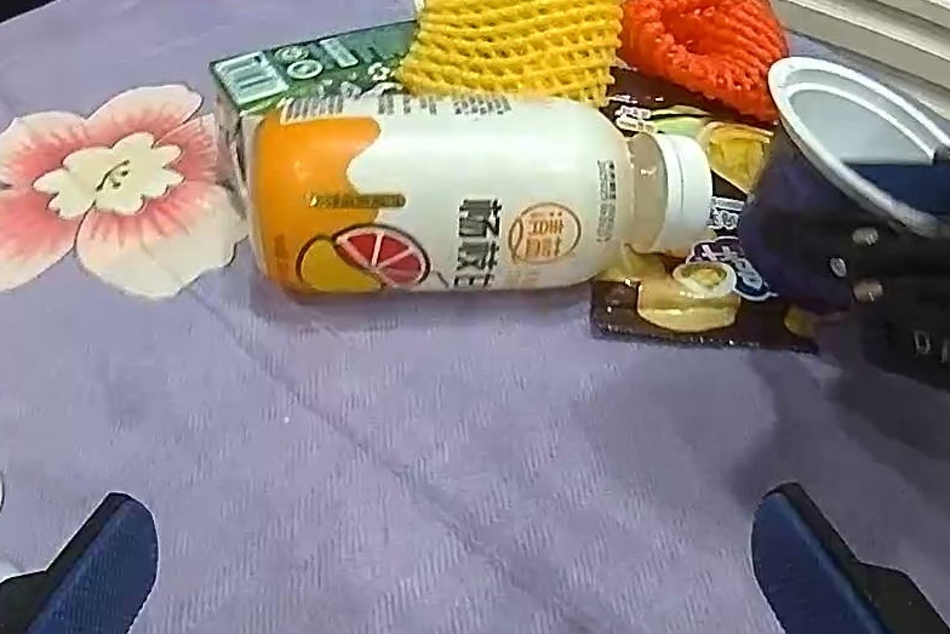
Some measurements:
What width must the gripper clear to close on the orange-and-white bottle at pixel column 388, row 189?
6 cm
